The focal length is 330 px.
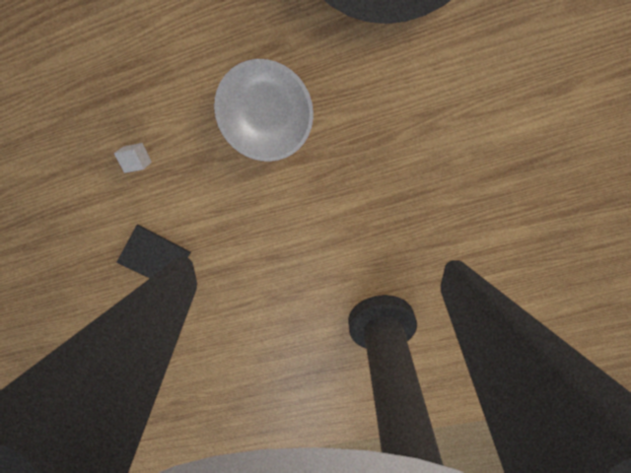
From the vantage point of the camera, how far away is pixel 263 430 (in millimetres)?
615

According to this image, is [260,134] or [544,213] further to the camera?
[544,213]

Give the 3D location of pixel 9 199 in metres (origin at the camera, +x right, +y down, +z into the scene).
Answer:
(-0.323, -0.039, 0.352)

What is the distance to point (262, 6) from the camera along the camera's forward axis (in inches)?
10.25

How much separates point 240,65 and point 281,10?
0.181 feet

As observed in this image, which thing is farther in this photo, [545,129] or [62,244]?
[62,244]

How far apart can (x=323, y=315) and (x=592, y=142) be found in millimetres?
348

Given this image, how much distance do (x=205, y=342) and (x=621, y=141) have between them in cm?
53.8

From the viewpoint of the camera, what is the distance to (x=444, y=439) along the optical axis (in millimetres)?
2399

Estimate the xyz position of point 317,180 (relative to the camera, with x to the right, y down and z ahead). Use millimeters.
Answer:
(3, -57, 342)

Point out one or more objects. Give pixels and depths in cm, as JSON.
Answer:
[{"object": "tile", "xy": [149, 252], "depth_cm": 38.6}, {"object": "bowl", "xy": [263, 109], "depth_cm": 29.9}, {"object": "cube", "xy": [132, 158], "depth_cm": 30.7}]

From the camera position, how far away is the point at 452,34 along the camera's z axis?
272mm

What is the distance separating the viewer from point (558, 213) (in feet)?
1.197

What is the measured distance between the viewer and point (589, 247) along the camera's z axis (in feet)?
1.282

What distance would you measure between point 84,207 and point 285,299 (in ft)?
0.817

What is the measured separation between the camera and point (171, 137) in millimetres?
317

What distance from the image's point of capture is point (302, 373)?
1.712 ft

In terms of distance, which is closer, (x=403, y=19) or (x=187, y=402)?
(x=403, y=19)
